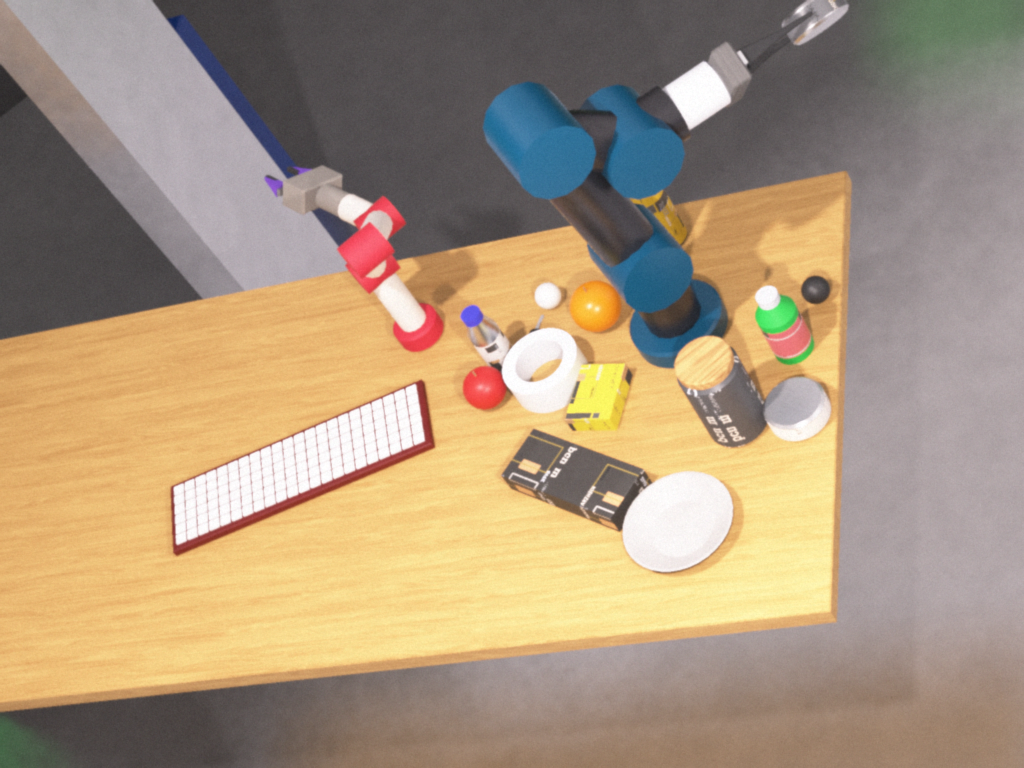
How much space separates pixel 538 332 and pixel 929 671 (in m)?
0.877

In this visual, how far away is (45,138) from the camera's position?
16.934 ft

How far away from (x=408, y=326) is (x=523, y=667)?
2.636ft

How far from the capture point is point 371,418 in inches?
116.99

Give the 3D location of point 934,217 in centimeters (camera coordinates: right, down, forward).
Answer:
(79.0, -31.1, 374.3)

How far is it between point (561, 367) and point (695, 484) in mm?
295

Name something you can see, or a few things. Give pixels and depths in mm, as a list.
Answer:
- box [575, 479]: 2710 mm
- keyboard [301, 467]: 2973 mm

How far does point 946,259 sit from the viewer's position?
3671 mm

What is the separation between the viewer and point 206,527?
117.43 inches

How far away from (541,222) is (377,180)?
1.612 ft

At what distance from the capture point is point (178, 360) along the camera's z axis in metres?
3.263

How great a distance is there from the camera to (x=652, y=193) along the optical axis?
258.1cm

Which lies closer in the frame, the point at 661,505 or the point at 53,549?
the point at 661,505

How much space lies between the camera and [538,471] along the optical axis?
274.6 cm

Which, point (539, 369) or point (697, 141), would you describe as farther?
point (697, 141)

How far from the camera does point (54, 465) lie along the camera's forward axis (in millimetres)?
3239

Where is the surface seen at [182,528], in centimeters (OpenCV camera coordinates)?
(-49.4, 21.7, 300.3)

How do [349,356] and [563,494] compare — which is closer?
[563,494]
